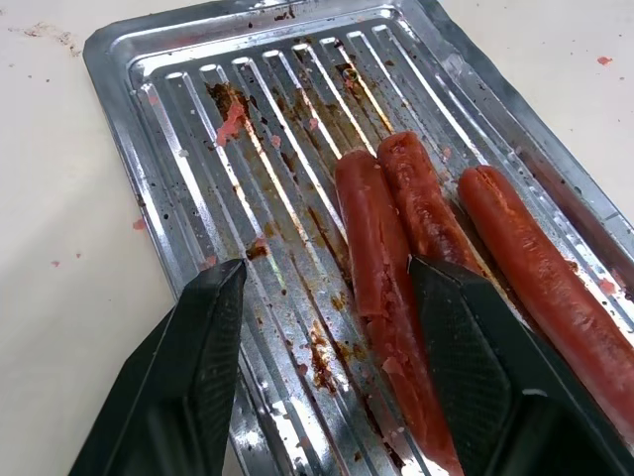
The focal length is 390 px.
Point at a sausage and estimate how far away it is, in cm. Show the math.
Position in the image: (381, 288)
Endpoints: (352, 152), (425, 455)
Span in the image = √((425 − 352)² + (455 − 152)²) = 312 px
True span ≈ 9.3 cm
Distance = focal length × true span ÷ span in the image = 390 × 9.3 ÷ 312 = 11.6 cm
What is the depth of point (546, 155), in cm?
14.4
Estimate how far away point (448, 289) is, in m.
0.09
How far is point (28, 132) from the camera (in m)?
0.13
